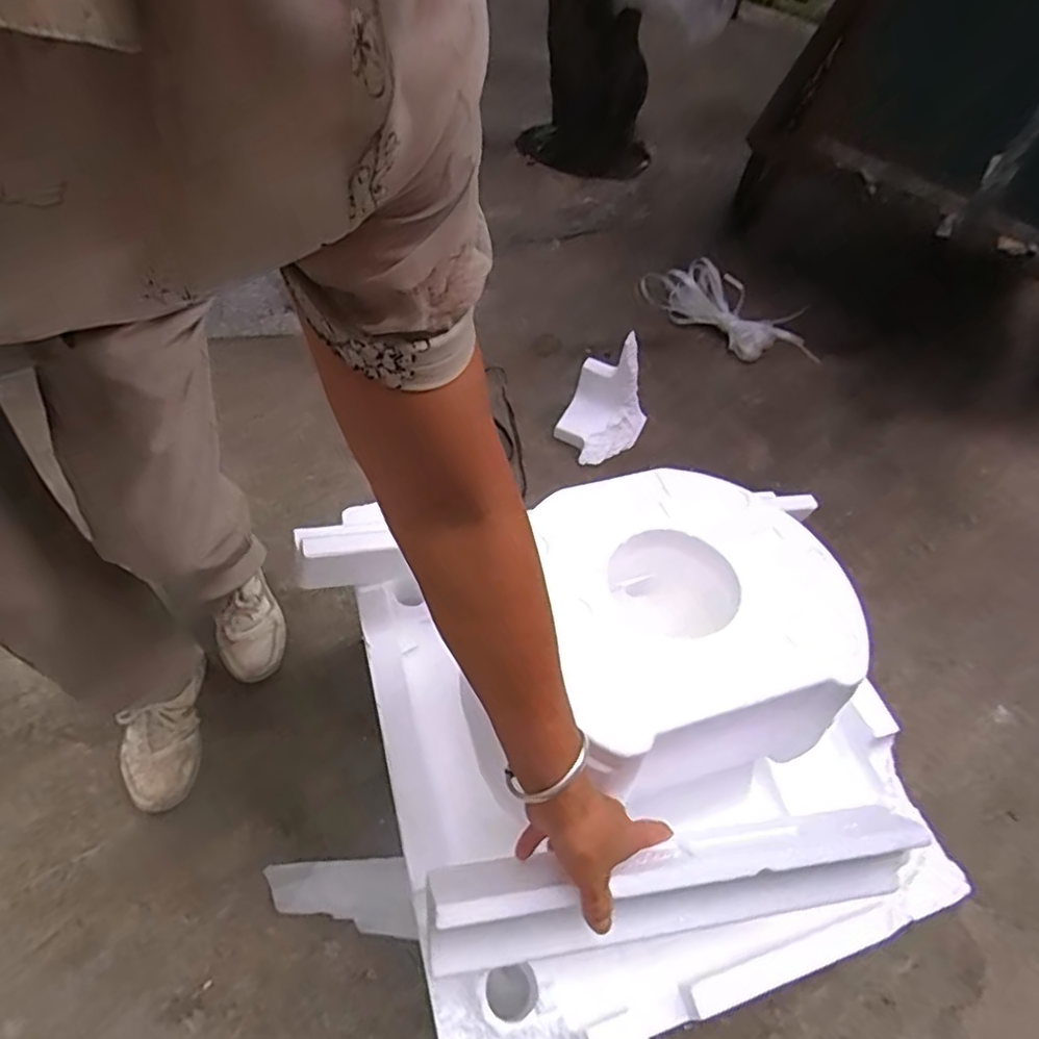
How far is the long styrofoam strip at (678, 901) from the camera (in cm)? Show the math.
Endpoints: (427, 923), (929, 839)
True span ~ 39.6 cm
Span in pixels = sqrt((929 - 427)**2 + (923 - 839)**2) = 509 px
Focal length ~ 640 px
Distance = focal length * true span / span in pixels = 640 * 39.6 / 509 = 49.8 cm
